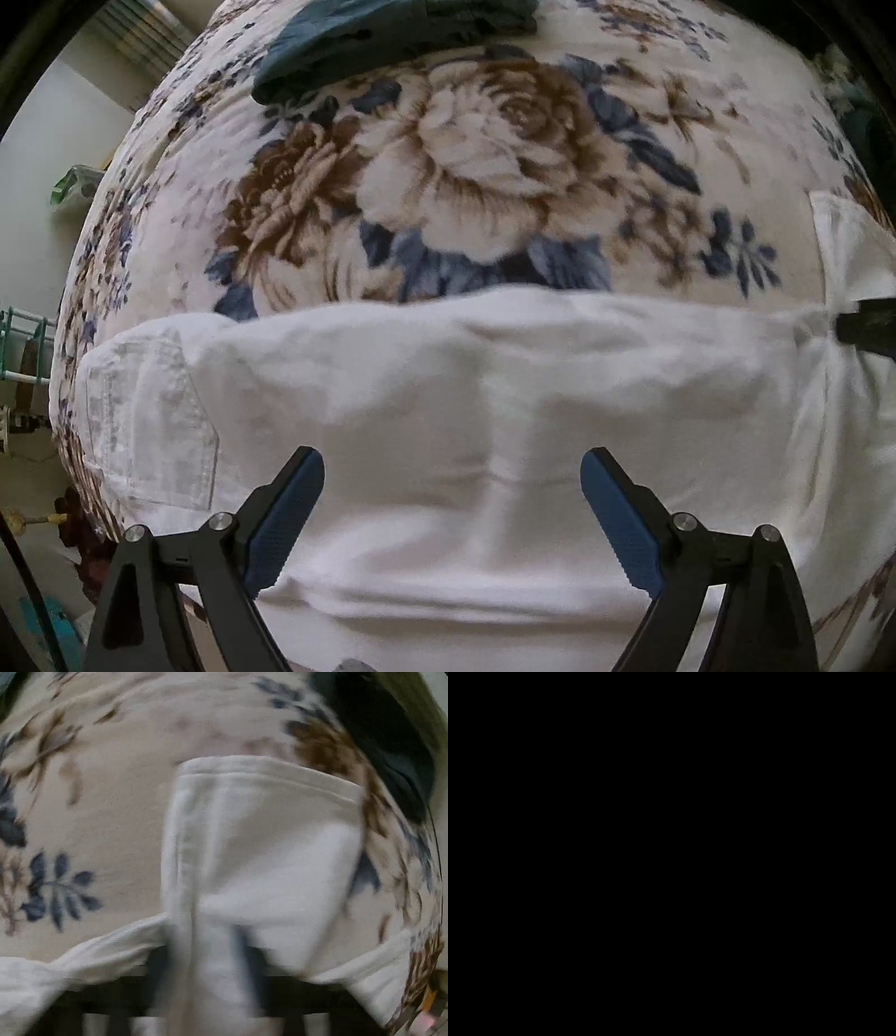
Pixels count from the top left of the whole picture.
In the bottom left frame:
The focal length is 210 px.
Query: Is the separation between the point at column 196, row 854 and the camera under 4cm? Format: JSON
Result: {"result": false}
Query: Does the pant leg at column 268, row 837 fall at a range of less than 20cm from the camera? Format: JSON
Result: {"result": true}
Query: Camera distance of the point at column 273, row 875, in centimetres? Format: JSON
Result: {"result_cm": 10.0}
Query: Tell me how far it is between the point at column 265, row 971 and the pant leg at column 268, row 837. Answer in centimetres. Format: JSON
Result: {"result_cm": 6.4}
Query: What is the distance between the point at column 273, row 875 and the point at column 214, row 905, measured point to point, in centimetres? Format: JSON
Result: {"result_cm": 3.2}
